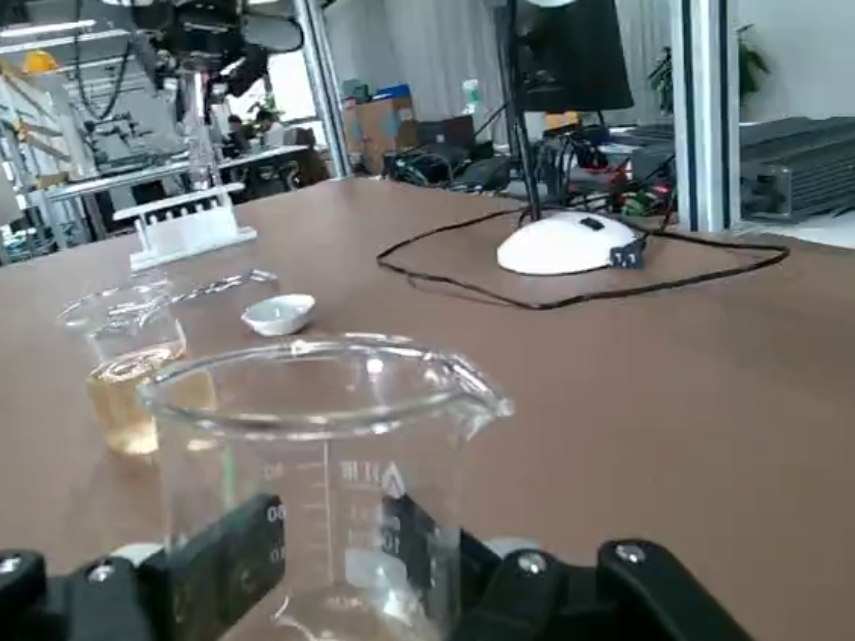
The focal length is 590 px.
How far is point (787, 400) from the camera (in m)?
0.306
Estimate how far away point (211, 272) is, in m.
0.864
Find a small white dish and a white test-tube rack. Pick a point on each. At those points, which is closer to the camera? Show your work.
Small white dish: pixel (284, 315), depth ≈ 54.3 cm
White test-tube rack: pixel (206, 229), depth ≈ 103.1 cm
Compare the depths: 54.3 < 103.1
Answer: small white dish
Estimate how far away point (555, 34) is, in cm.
117.6
